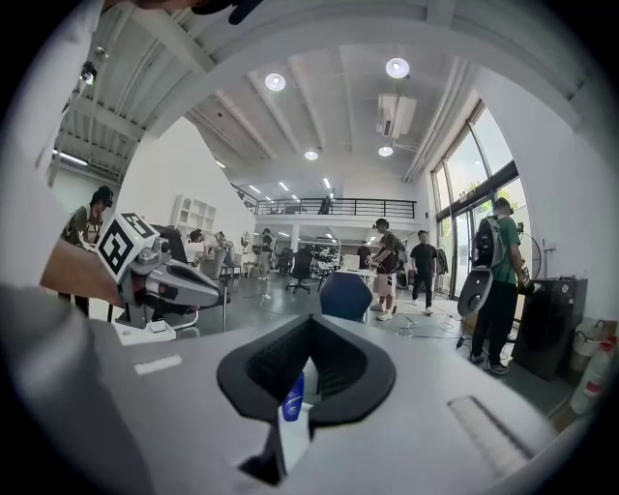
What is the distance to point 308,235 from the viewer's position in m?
6.95

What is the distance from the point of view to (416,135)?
3754 mm

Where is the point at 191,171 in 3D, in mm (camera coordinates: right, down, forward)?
(-2674, -1605, 2443)

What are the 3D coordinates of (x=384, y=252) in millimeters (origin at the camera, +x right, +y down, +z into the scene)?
(1142, 130, 2195)

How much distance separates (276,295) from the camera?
302.6 cm

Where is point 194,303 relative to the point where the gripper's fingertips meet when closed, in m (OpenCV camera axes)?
(-0.148, 0.024, 0.047)

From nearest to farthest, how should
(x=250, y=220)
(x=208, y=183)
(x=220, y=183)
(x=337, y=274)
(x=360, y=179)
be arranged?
(x=337, y=274)
(x=208, y=183)
(x=220, y=183)
(x=250, y=220)
(x=360, y=179)

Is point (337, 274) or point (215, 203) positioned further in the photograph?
point (215, 203)

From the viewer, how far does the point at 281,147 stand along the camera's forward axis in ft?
19.92

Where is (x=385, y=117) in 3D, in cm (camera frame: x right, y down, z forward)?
(197.7, -348.4, 298.2)

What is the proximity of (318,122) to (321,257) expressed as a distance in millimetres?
5341

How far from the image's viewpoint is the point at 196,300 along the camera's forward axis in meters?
0.15

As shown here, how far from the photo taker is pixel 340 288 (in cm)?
120.1

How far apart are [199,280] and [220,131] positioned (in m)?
7.76

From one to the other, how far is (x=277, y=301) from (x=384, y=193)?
19.080 ft

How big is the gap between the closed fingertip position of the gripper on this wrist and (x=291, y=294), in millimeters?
3327

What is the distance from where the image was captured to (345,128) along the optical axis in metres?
4.69

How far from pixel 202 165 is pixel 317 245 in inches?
197.75

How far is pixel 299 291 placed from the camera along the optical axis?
3.58 m

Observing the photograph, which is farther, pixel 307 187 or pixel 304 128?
pixel 307 187

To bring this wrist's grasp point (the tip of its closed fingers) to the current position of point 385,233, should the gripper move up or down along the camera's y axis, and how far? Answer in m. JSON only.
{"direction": "up", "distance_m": 0.246}

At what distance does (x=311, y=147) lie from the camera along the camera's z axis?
237.14 inches

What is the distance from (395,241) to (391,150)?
3914 millimetres

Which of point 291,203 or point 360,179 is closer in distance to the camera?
point 360,179

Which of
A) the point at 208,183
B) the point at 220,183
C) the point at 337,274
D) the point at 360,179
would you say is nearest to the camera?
the point at 337,274

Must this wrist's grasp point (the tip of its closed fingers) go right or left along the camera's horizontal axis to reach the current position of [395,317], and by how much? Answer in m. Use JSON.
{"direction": "right", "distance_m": 1.394}

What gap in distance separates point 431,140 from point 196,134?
20.807ft
